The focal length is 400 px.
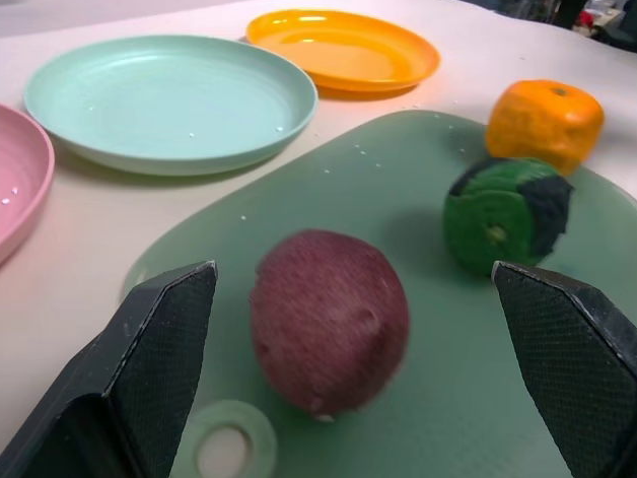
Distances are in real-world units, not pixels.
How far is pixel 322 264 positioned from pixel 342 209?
11.0cm

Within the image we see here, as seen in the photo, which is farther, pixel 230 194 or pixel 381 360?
pixel 230 194

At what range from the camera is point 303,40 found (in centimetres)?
43.8

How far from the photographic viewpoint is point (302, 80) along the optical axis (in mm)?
322

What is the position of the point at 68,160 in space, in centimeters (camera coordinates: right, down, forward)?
(-15.1, -4.7, 24.1)

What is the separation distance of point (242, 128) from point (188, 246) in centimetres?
12.3

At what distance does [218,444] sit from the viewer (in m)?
0.135

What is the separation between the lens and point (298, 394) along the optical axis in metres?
0.124

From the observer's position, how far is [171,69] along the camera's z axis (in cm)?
33.7

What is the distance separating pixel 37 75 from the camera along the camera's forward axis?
0.267m

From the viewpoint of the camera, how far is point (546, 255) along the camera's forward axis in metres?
0.183

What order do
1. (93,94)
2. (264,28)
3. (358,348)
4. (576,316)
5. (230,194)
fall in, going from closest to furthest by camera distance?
(576,316)
(358,348)
(230,194)
(93,94)
(264,28)

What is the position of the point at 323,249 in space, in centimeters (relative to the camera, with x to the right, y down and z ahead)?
(0.1, 0.3, 13.5)

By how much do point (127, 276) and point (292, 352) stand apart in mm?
105

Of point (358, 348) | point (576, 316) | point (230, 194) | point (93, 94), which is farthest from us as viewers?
point (93, 94)

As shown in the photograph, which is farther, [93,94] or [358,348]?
[93,94]

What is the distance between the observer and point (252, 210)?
227mm

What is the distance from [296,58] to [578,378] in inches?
15.53

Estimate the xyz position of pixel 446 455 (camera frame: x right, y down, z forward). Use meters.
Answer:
(0.045, 0.077, 0.140)

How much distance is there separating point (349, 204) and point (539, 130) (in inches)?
5.07

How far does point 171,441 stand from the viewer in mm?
72
